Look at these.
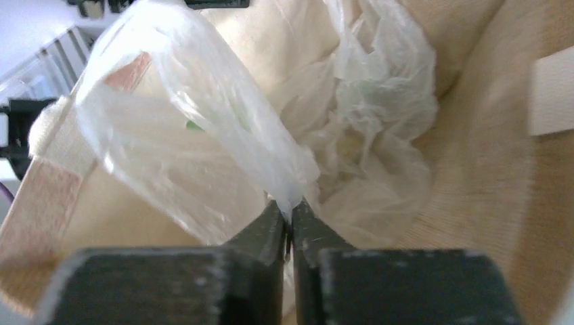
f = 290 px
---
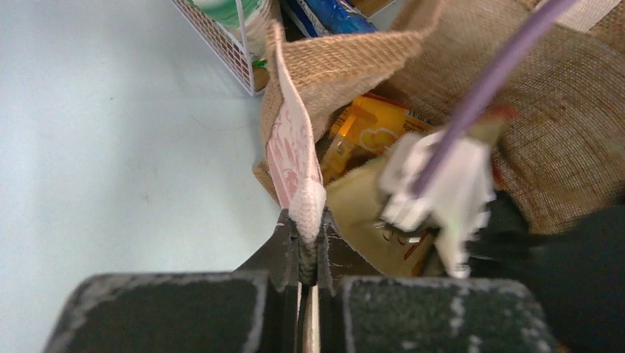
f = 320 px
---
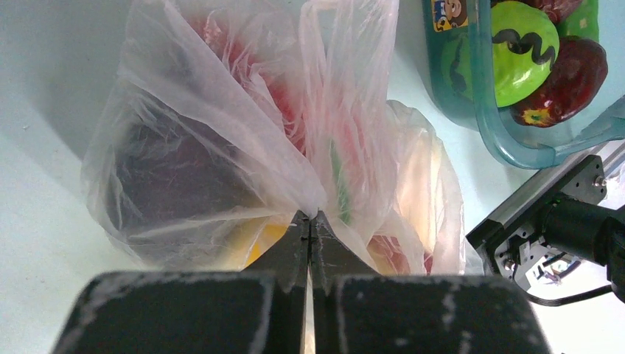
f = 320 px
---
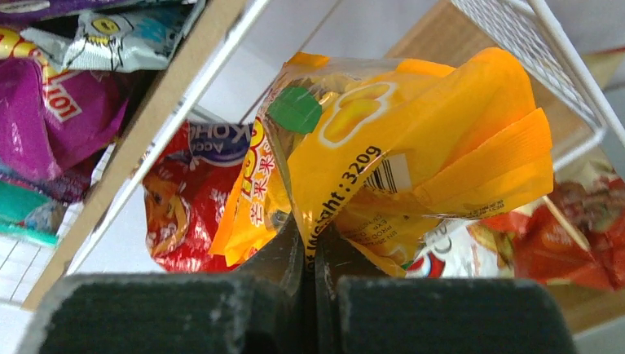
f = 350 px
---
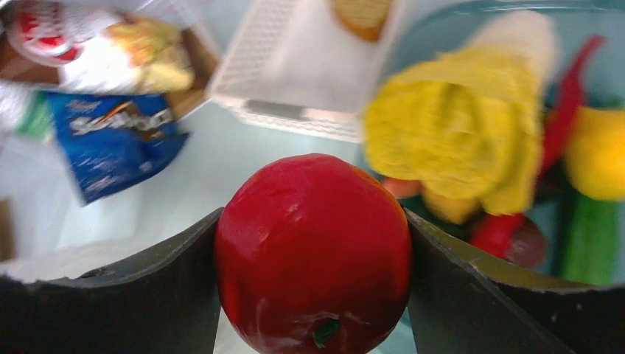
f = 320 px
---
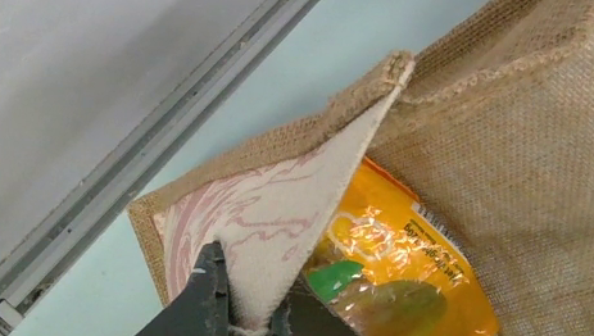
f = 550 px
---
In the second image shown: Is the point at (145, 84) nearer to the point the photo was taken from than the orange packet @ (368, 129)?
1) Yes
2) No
2
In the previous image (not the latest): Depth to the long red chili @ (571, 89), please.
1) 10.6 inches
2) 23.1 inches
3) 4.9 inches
1
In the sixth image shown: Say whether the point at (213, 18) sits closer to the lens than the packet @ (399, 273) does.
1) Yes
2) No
2
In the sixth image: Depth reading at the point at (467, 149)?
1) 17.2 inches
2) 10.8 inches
2
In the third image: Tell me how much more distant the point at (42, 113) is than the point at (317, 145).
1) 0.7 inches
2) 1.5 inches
2
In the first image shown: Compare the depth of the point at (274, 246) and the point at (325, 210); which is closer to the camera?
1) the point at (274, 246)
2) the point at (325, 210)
1
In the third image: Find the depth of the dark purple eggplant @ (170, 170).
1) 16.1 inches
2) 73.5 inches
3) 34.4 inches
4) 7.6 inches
4
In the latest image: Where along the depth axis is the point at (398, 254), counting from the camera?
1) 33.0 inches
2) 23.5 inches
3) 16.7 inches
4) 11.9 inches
4
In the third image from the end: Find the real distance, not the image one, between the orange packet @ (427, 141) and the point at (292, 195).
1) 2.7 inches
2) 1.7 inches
2
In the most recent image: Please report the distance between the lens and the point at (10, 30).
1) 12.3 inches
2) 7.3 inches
1
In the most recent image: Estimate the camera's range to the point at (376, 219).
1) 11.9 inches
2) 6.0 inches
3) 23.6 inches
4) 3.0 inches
1
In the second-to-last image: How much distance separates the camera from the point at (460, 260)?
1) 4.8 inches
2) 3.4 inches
2
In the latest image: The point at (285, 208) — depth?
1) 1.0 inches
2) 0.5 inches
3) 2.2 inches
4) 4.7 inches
4
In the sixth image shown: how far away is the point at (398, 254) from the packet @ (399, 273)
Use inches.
0.4 inches
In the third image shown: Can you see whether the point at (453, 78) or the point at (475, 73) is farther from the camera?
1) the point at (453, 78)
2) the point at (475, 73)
1
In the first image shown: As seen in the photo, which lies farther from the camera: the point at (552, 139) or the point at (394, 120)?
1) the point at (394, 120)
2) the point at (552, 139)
1
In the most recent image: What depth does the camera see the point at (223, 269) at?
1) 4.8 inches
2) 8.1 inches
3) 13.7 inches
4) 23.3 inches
1
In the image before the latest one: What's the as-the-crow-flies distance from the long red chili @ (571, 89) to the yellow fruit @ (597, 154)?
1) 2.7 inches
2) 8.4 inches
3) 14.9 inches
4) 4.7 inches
1
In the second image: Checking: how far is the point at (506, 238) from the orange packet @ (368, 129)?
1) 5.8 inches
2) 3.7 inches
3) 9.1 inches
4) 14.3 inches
1
